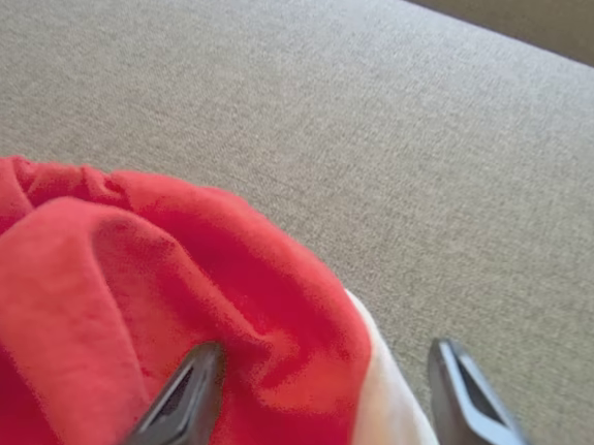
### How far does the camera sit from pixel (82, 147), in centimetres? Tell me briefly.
It's about 18.5 centimeters away.

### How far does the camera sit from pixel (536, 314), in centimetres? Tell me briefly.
It's about 15.3 centimeters away.

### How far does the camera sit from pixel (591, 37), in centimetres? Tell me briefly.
It's about 37.4 centimeters away.

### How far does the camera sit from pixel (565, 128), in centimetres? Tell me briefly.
It's about 21.5 centimeters away.

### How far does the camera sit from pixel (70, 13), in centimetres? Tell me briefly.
It's about 24.1 centimeters away.

